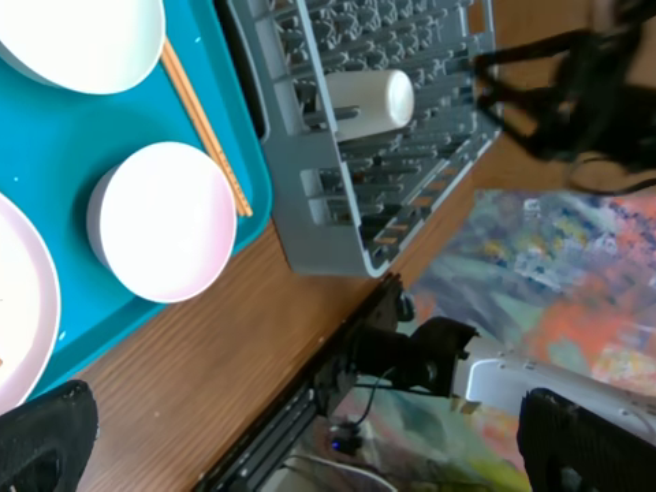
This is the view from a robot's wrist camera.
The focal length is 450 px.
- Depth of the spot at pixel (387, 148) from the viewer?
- 628 mm
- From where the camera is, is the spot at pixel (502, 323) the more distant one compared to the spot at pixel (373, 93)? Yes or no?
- yes
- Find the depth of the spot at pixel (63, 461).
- 81 mm
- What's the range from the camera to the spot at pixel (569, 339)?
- 1016 mm
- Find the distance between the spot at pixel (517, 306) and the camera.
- 1059 mm
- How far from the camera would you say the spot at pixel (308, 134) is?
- 411 mm
